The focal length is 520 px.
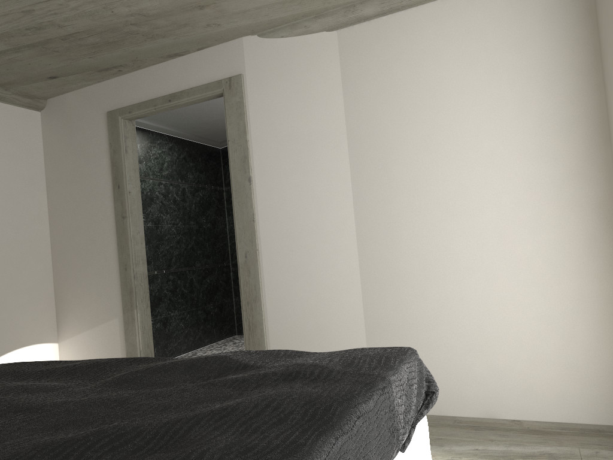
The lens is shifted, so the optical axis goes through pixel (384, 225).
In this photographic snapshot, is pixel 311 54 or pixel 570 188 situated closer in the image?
pixel 570 188

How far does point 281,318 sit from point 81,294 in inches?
85.8

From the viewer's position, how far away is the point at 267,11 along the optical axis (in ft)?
11.6

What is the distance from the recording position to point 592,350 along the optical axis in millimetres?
3024

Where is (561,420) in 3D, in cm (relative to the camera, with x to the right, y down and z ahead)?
(105, 115, 310)

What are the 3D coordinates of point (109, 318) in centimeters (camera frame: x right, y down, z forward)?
(-241, 80, 456)

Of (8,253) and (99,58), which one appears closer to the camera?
(99,58)

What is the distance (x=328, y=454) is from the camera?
1.02 meters

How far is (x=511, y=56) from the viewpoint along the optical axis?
126 inches

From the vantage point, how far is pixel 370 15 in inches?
140

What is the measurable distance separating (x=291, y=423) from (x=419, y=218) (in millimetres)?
2399

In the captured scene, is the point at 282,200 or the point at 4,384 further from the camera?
the point at 282,200

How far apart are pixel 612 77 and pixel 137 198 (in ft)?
12.6

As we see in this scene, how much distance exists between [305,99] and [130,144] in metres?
1.79

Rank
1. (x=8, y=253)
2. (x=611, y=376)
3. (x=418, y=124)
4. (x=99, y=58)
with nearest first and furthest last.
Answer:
1. (x=611, y=376)
2. (x=418, y=124)
3. (x=99, y=58)
4. (x=8, y=253)

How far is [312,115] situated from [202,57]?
1084mm

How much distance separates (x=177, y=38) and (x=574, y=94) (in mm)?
2805

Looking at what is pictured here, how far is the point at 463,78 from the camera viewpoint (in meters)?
3.33

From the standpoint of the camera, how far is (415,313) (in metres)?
3.49

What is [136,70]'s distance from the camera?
4382 millimetres

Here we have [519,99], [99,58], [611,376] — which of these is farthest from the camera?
[99,58]

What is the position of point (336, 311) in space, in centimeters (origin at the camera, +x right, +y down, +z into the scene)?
(-34, 60, 370)

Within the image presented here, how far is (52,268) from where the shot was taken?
4.88 m
